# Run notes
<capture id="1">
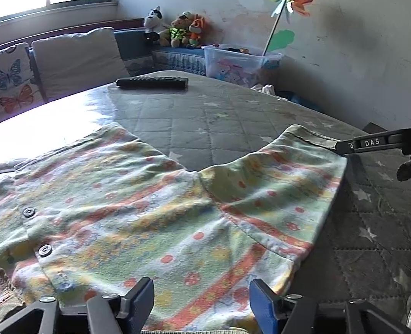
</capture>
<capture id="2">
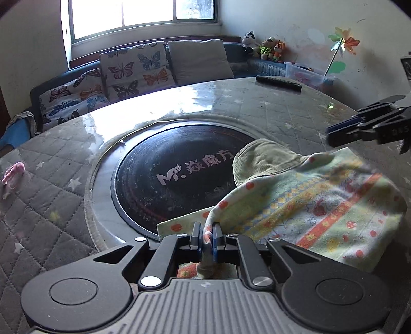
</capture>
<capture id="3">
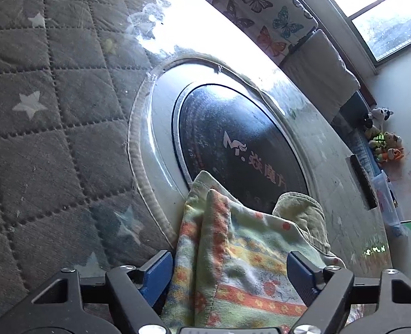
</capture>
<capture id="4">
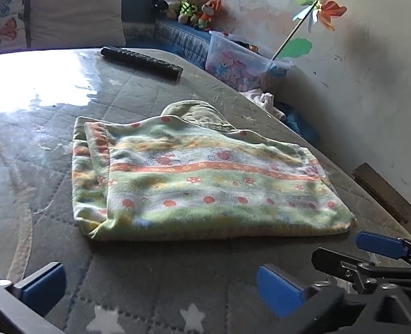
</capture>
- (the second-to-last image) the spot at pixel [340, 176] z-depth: 20.1 in
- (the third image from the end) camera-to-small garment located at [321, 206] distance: 6.6 in
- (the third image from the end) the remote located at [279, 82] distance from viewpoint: 21.7 in
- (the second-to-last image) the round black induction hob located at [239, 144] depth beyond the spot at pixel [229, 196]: 2.6 in
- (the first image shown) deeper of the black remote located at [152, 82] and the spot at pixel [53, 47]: the spot at pixel [53, 47]
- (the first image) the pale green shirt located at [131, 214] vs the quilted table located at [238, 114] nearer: the pale green shirt
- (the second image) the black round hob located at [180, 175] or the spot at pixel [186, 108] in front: the black round hob located at [180, 175]
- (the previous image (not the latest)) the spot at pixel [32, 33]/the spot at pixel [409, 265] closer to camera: the spot at pixel [32, 33]
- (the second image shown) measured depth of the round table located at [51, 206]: 7.7 in
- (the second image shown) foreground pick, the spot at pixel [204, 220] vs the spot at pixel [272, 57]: the spot at pixel [204, 220]
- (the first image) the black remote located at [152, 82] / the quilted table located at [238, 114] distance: 9.5 in
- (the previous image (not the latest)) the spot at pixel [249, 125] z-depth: 13.1 in
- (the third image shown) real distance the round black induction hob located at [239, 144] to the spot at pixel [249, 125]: 2.0 in
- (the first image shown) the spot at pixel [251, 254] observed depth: 8.2 in
